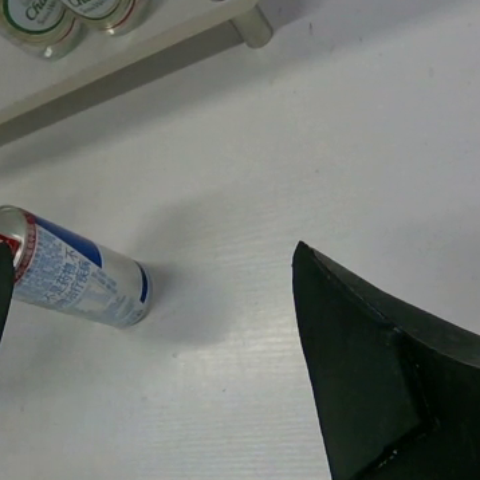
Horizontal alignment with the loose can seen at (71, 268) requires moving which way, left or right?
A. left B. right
A

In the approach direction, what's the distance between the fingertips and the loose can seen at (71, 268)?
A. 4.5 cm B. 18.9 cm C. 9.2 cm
C

